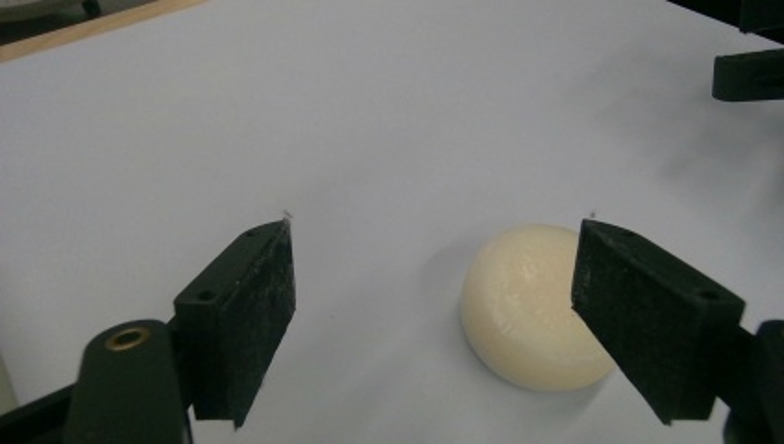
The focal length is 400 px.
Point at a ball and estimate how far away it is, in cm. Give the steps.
Position in the image: (529, 308)
Edges: (506, 231), (552, 391)
Size in the image = √((552 − 506)² + (391 − 231)²) = 166 px
Real size ≈ 6.4 cm
Depth = focal length × real size / size in the image = 400 × 6.4 / 166 = 15.4 cm
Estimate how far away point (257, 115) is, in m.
0.261
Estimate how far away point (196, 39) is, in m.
0.312
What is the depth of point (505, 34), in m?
0.325
